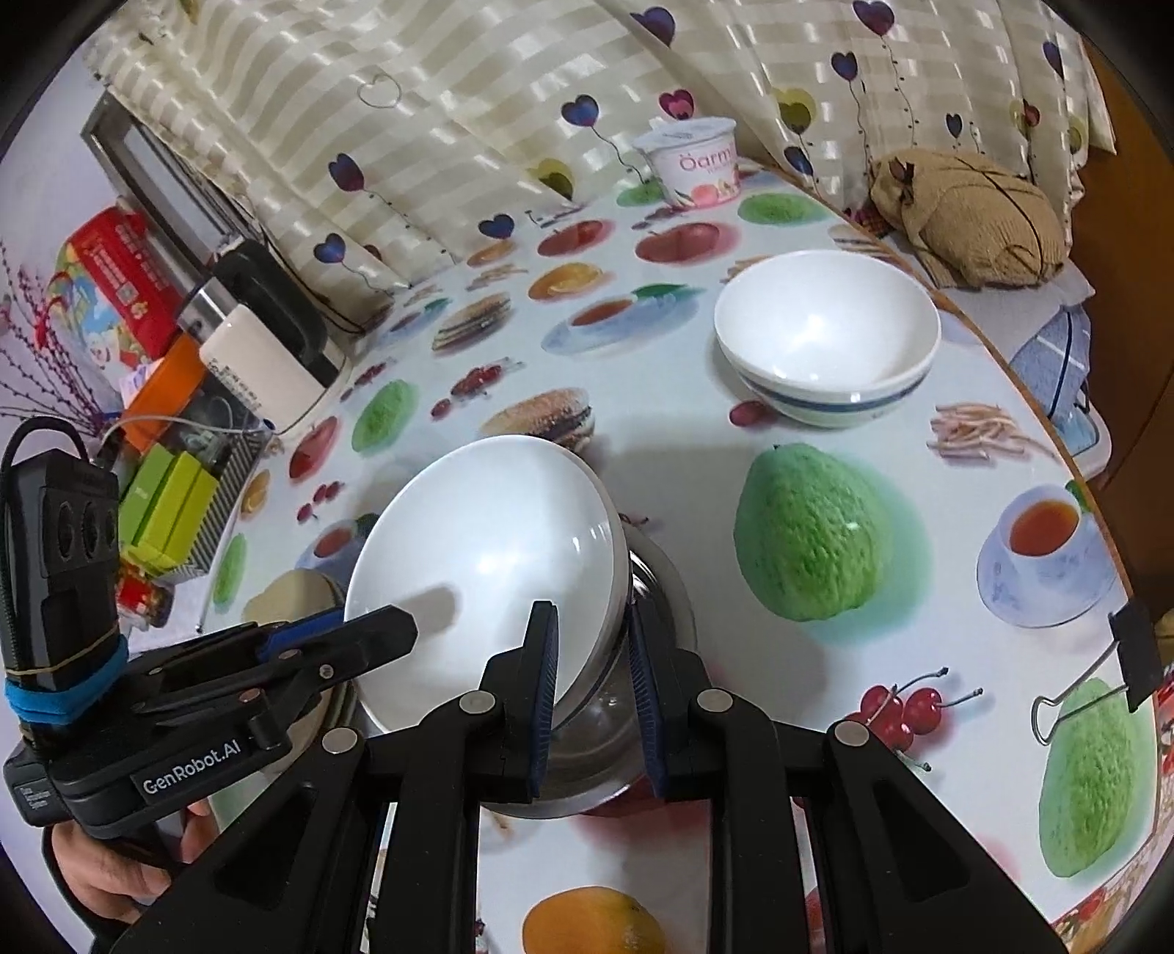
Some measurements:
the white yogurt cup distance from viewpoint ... 35 cm
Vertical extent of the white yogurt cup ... 8 cm
